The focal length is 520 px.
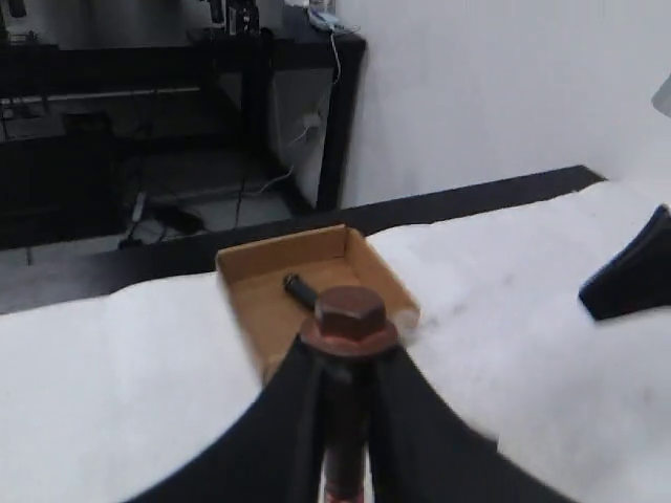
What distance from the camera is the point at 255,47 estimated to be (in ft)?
4.181

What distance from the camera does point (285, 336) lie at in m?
0.499

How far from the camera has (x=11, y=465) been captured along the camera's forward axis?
0.368 m

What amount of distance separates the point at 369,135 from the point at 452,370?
1.090 metres

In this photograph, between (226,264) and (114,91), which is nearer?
(226,264)

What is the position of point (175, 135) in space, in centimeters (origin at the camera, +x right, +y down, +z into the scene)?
(-70.7, -40.9, 228.4)

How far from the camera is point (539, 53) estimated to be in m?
0.874

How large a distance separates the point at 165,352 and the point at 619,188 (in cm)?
69.6

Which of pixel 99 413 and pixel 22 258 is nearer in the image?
pixel 99 413

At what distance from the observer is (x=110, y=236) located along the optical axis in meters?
1.830

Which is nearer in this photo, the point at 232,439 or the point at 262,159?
the point at 232,439

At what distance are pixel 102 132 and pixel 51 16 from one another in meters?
0.413

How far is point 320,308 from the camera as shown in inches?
3.97

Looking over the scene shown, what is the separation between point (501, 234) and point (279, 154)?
156.3 cm

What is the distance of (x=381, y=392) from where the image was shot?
9.4 centimetres

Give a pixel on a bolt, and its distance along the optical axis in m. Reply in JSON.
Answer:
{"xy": [348, 312], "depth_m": 0.098}

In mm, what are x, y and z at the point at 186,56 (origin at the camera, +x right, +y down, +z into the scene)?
(-356, -409, 1233)

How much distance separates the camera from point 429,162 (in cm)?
124.2
